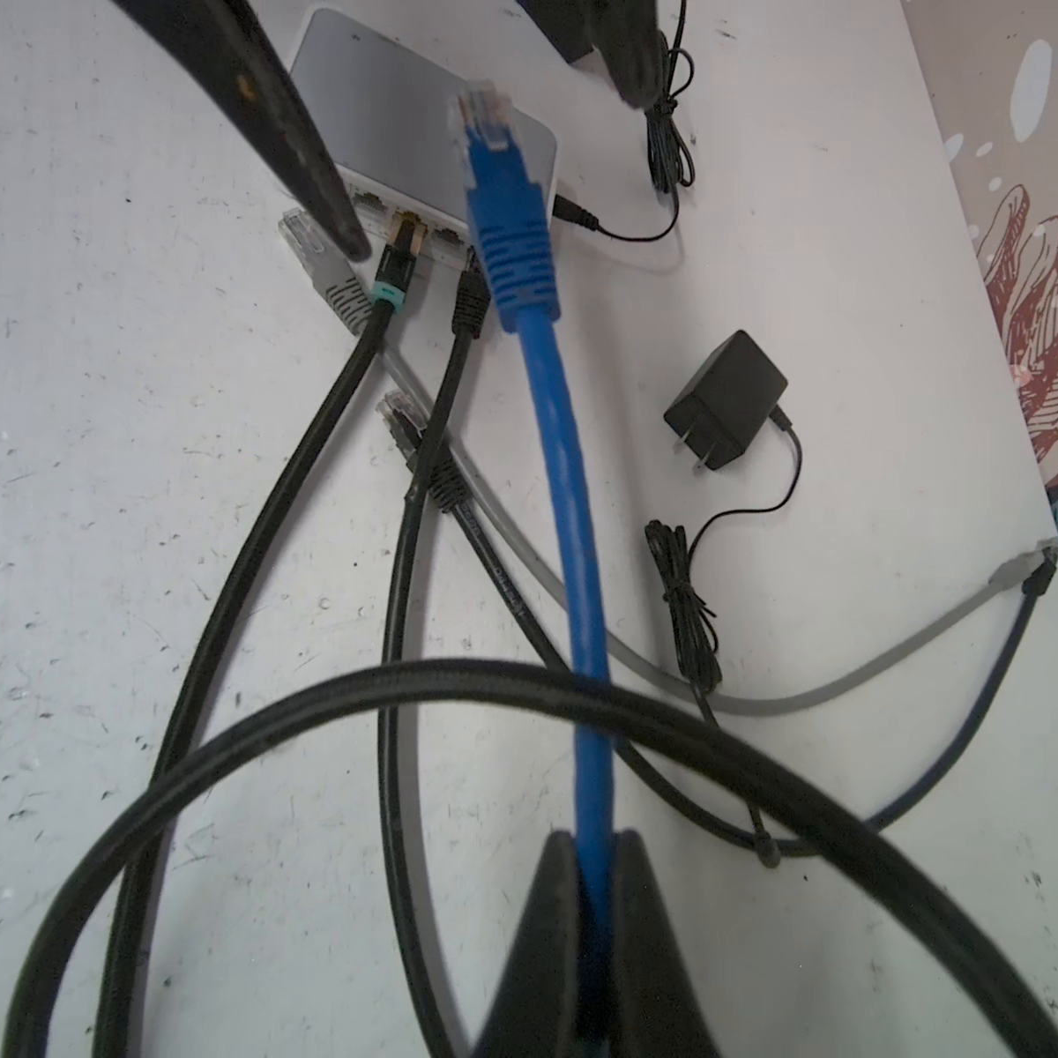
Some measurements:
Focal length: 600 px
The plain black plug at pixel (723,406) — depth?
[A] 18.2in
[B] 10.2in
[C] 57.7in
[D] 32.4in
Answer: B
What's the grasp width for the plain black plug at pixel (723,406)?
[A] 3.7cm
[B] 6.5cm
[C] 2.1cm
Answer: A
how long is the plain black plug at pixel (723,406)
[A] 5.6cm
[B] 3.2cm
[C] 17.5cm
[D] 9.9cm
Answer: A
